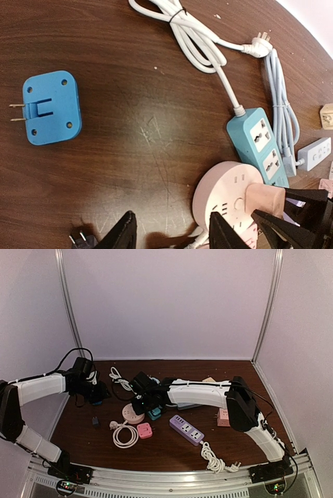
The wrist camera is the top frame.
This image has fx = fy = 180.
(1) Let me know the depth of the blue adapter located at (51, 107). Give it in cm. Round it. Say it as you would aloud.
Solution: Thirteen centimetres.
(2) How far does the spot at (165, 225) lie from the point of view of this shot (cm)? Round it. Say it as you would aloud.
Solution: Nineteen centimetres.
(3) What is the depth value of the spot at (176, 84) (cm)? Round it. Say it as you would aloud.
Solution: Nineteen centimetres.
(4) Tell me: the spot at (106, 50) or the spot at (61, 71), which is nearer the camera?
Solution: The spot at (61, 71).
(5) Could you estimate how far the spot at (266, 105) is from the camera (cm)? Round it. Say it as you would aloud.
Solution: Twenty-five centimetres.
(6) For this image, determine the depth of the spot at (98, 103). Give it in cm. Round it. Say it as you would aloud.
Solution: Sixteen centimetres.
